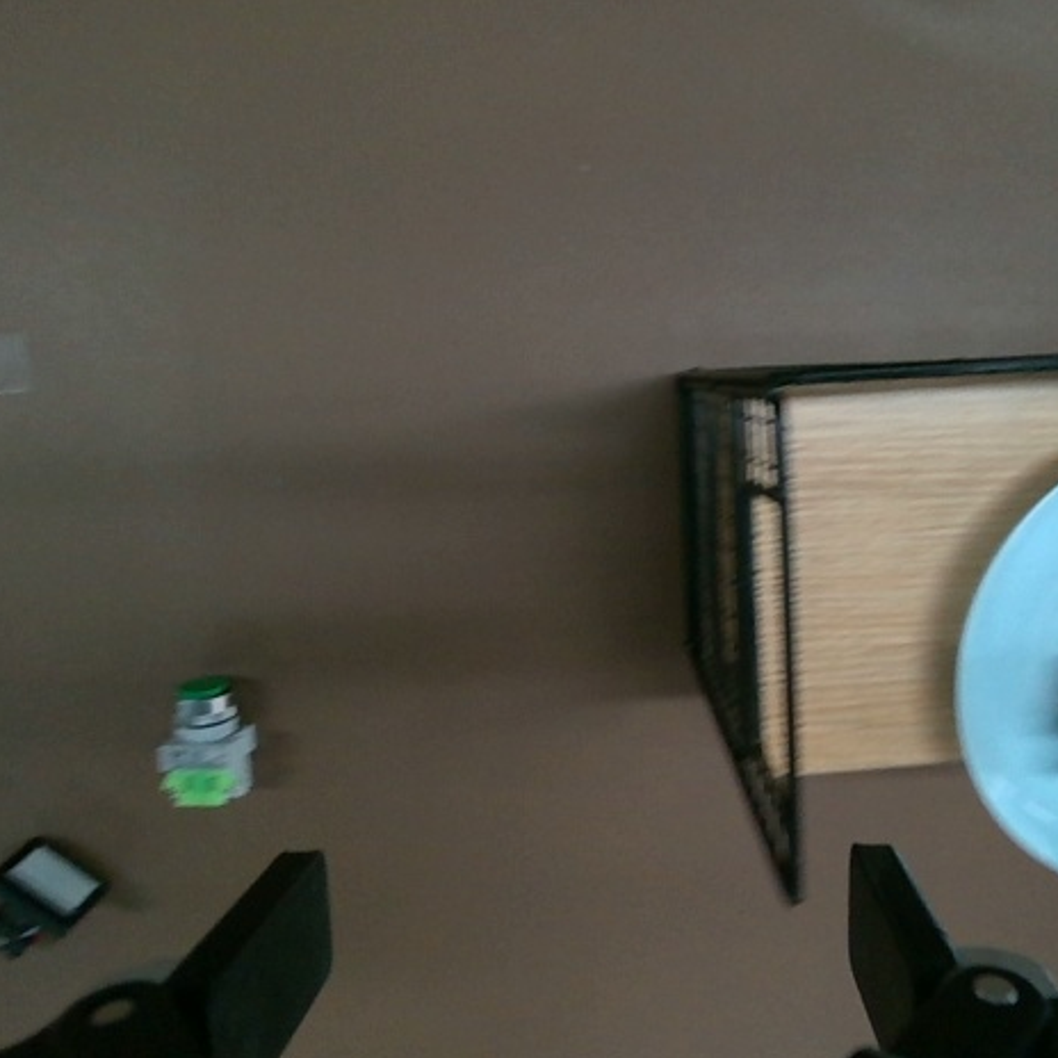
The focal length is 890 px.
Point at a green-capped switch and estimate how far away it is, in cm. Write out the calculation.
Location: (204, 742)
Opposite edges: (206, 678), (206, 808)
Size in the image = 808 - 678 = 130 px
Real size ~ 7.0 cm
Depth = focal length * real size / size in the image = 890 * 7.0 / 130 = 47.9 cm
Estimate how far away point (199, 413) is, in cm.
46.2
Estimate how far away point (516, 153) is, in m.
0.451
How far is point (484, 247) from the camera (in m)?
0.458
